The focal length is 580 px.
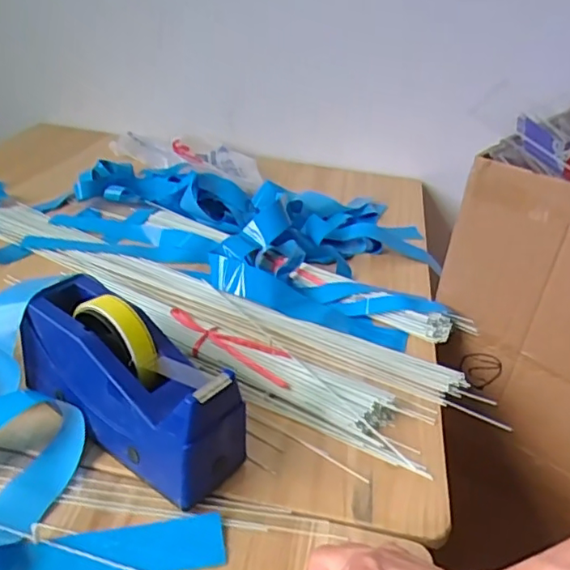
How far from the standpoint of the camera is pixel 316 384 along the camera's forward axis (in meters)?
0.53

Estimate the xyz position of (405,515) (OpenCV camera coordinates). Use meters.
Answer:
(0.092, 0.176, 0.441)

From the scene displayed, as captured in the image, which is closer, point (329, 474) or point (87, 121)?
point (329, 474)

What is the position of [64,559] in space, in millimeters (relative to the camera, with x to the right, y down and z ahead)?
(-147, 183, 384)

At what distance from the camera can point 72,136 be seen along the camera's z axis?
1163 millimetres

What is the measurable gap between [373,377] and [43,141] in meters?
0.91

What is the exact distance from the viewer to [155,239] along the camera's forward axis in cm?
77.2

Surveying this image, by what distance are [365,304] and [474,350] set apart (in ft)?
0.45

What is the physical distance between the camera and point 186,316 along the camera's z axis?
592 mm

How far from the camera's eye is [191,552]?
398 millimetres

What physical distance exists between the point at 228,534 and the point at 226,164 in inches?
29.10

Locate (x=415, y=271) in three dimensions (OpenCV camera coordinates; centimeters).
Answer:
(18.3, -1.9, 80.5)

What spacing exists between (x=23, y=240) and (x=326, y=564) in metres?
0.58

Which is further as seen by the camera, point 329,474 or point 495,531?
point 495,531

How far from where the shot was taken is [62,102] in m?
1.11

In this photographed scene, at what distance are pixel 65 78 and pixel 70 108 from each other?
0.08 meters

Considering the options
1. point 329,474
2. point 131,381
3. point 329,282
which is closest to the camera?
point 131,381

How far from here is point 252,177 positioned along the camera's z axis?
95.0 cm

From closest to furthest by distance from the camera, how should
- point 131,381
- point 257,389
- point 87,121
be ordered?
point 131,381 → point 257,389 → point 87,121

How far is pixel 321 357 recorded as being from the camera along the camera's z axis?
0.60 meters

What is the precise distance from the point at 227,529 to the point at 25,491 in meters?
0.15

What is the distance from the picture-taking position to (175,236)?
2.506ft

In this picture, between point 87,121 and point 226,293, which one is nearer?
point 226,293
